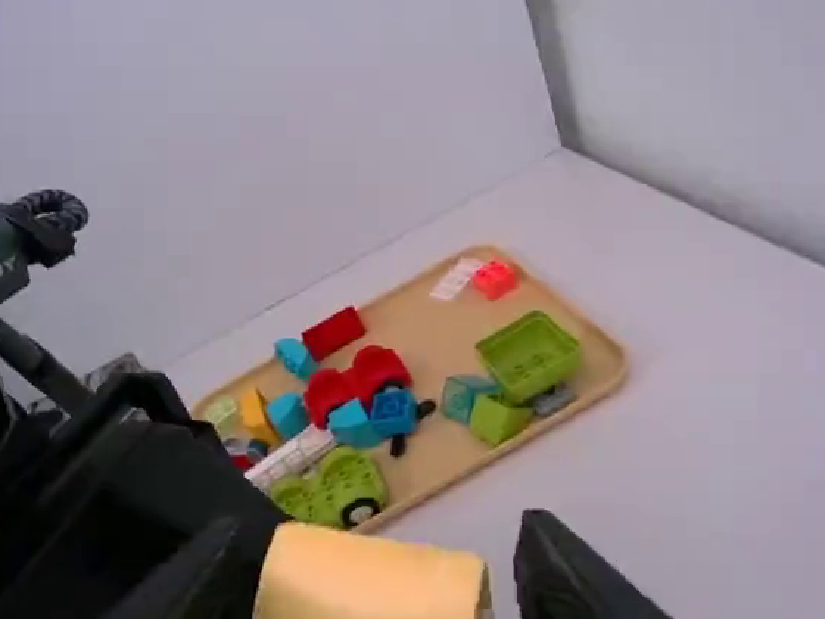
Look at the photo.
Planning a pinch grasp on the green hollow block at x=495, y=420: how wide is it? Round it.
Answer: 4 centimeters
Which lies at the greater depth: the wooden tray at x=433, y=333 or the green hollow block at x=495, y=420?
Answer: the wooden tray
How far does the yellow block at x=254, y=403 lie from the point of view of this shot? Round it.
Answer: 55 centimeters
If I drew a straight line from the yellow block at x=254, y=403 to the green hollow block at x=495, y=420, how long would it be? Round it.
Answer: 24 centimeters
